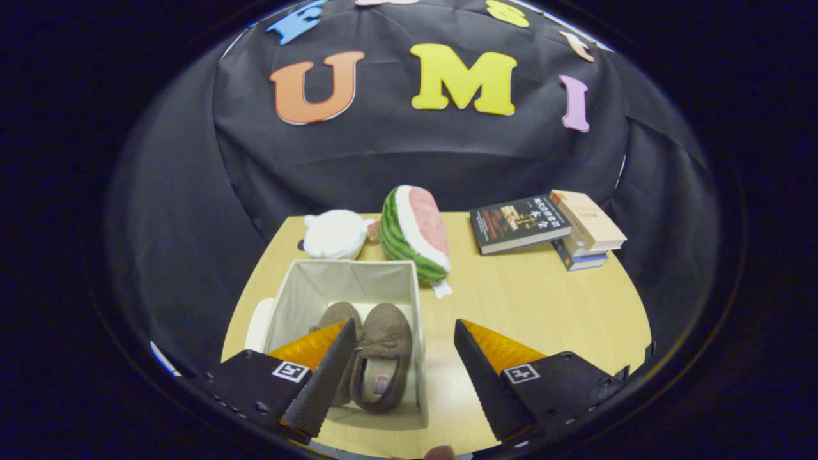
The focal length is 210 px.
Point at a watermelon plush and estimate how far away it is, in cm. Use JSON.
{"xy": [413, 232], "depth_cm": 39.5}
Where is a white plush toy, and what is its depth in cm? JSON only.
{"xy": [336, 229], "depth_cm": 43.3}
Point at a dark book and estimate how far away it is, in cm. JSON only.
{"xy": [515, 224], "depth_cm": 50.1}
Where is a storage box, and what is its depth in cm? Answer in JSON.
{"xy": [322, 283], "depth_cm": 31.2}
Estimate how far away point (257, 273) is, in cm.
43.1
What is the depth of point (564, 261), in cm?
46.3
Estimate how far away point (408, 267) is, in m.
0.288
